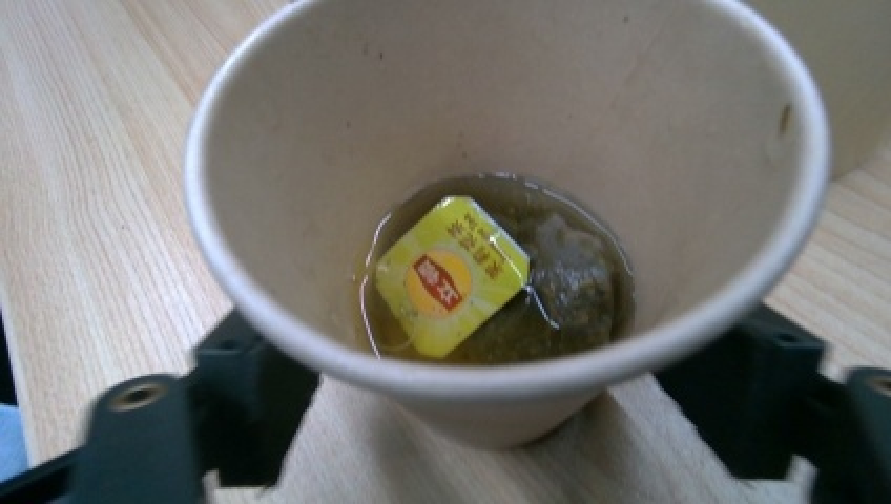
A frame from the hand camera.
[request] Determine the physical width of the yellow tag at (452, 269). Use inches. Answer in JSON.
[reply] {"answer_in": 1.1}
